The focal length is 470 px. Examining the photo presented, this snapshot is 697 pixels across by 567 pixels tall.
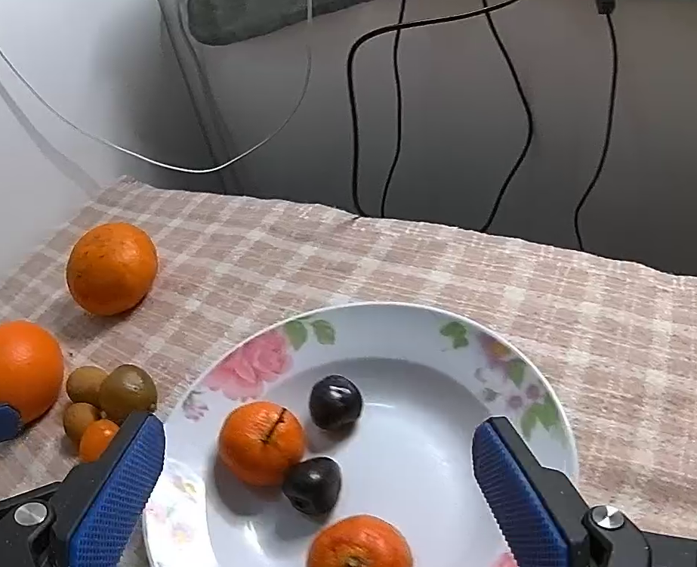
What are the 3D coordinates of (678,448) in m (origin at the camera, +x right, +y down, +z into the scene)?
(0.161, 0.077, 0.173)

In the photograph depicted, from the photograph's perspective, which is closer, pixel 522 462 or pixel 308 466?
pixel 522 462

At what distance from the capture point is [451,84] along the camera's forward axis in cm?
38.8

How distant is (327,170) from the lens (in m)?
0.529

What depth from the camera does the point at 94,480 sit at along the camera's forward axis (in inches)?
3.02

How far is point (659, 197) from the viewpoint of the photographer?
1.128 feet

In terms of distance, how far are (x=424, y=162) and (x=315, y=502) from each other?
36.5 centimetres

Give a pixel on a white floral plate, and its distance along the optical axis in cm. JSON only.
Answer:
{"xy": [433, 379], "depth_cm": 21.3}

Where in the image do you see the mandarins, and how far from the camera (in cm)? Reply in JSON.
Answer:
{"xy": [359, 566], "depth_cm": 13.6}

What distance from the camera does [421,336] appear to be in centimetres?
22.1

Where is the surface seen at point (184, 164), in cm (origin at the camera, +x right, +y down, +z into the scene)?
(-22.1, -16.3, 59.1)

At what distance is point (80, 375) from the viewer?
0.805ft

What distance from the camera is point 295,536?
0.177 meters

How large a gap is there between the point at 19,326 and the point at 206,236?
0.170 m

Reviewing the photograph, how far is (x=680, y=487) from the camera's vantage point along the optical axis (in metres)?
0.159

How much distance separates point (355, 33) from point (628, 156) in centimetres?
27.2

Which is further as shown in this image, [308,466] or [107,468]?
[308,466]

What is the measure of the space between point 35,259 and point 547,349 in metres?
0.468

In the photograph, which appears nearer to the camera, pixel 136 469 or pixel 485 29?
pixel 136 469
